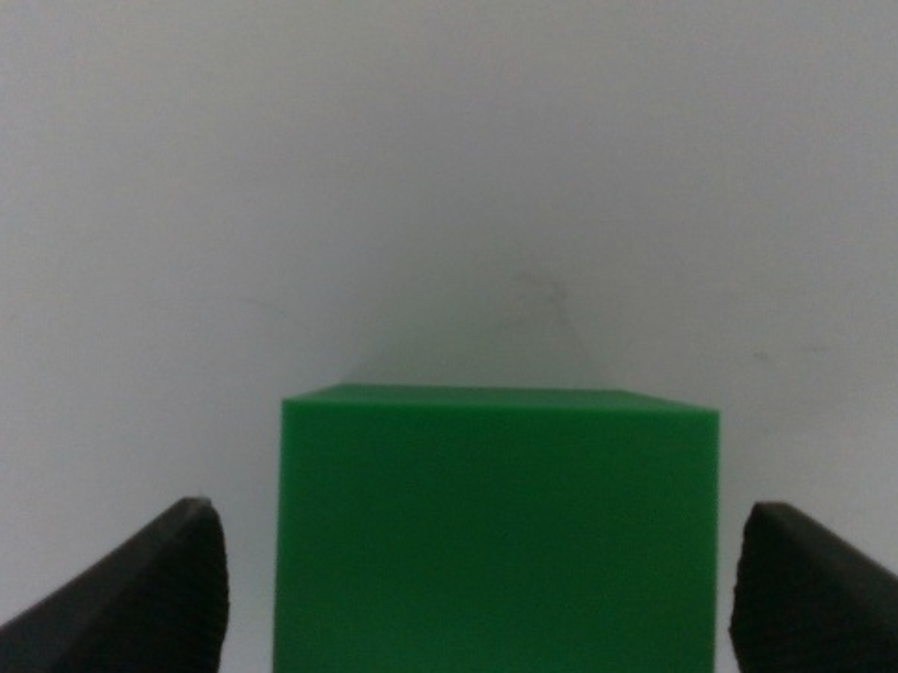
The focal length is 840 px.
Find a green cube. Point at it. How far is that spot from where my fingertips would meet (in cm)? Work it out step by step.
Where the fingertips would meet: at (483, 560), depth ≈ 11.9 cm
Green cube: at (500, 513), depth ≈ 10.5 cm
Ahead = object depth − fingertip depth = 10.5 − 11.9 = -1.4 cm
Right of the fingertips ≈ 0.1 cm
Down from the fingertips ≈ -0.9 cm
Distance = √(ahead² + right² + down²) = √((-1.4)² + 0.1² + (-0.9)²) = 1.7 cm
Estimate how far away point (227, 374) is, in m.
0.155
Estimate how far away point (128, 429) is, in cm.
15.4
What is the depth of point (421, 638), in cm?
10.4
